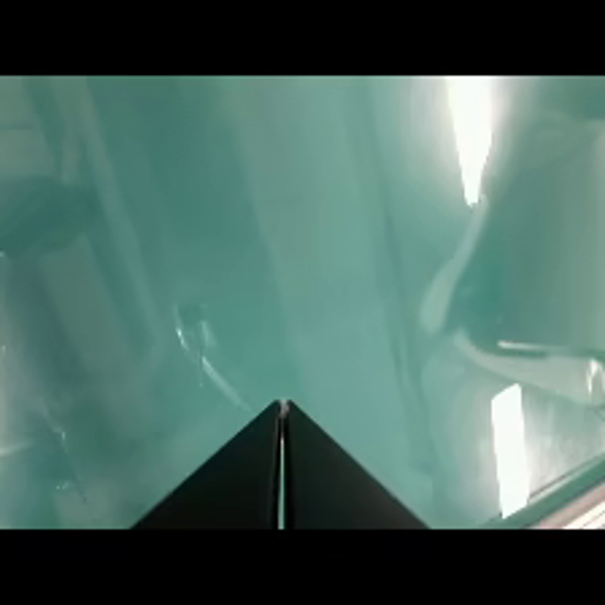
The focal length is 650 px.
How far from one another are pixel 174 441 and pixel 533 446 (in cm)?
25.7

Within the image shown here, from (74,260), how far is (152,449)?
0.10 meters

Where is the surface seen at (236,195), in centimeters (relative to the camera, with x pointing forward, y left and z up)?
(30.8, 2.2, 5.6)

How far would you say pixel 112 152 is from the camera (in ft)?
0.92

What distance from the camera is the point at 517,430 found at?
1.429 ft

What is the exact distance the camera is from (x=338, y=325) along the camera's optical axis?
35.2 cm

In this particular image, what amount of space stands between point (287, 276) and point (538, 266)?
0.559 ft

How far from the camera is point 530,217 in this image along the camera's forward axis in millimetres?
385

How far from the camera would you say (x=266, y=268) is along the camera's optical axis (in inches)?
12.77

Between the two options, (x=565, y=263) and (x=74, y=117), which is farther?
(x=565, y=263)

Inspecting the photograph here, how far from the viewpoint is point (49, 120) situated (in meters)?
0.27

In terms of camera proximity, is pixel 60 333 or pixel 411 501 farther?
pixel 411 501

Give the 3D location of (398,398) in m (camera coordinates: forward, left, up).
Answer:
(0.384, -0.069, -0.051)

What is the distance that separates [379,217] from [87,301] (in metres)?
0.15

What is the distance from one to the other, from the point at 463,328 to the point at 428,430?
0.223ft

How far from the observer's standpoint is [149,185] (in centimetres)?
29.0

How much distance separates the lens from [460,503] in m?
0.43

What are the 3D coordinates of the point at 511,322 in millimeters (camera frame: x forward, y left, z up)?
(404, -143, -6)

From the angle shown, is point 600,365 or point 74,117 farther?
point 600,365

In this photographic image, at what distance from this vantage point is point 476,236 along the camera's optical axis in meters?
0.37

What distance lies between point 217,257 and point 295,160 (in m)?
0.06
